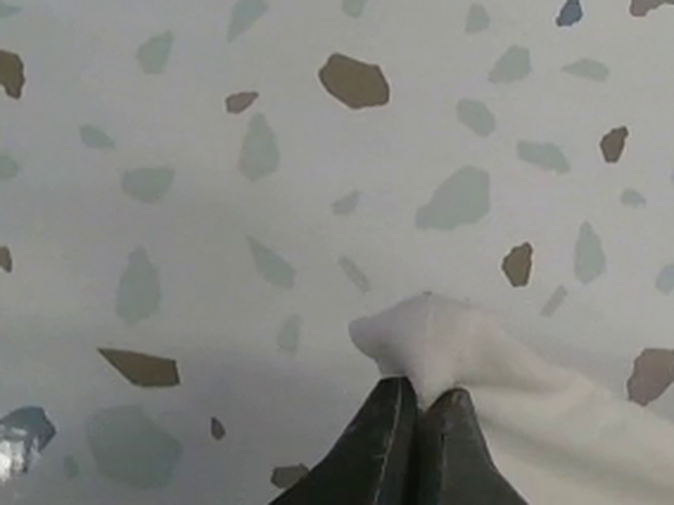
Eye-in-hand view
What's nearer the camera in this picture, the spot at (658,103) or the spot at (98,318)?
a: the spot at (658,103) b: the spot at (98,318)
b: the spot at (98,318)
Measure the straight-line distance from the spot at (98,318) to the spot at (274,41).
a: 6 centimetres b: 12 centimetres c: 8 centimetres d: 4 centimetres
c: 8 centimetres
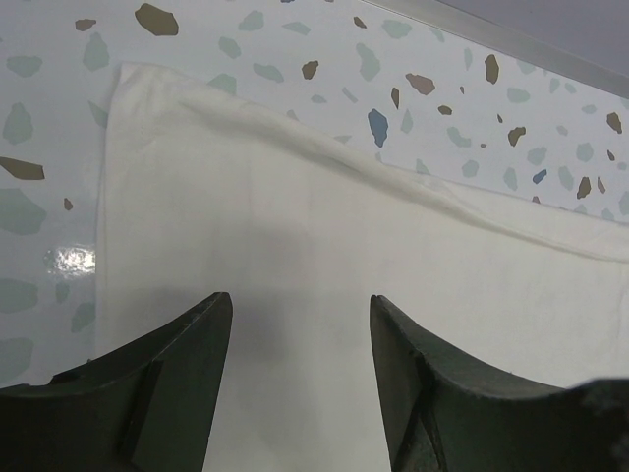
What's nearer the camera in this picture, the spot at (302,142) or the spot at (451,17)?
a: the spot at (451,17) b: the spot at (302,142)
b: the spot at (302,142)
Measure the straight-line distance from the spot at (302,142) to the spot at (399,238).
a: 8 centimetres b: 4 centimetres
a: 8 centimetres
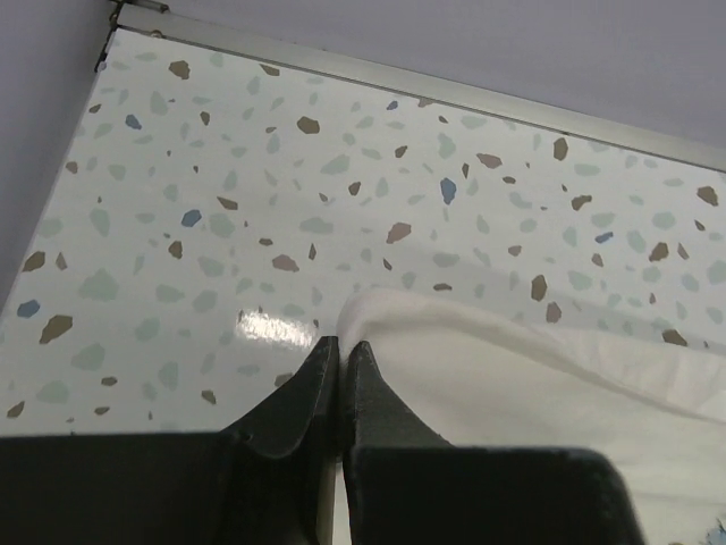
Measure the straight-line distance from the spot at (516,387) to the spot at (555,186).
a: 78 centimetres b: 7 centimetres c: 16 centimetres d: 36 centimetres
c: 16 centimetres
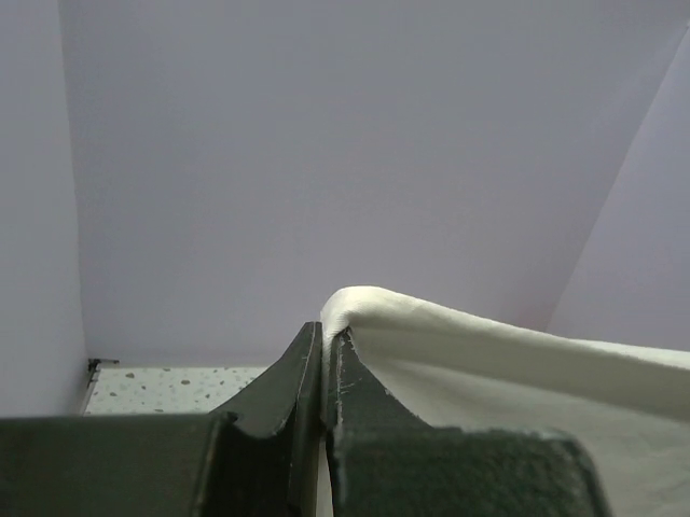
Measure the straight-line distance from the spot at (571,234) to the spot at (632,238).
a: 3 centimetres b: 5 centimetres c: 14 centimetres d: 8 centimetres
c: 14 centimetres
